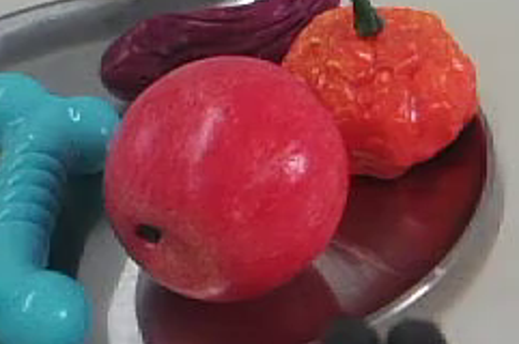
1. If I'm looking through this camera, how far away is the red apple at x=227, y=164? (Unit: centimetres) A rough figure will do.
33 cm.
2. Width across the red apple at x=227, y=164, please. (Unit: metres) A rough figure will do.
0.08 m.
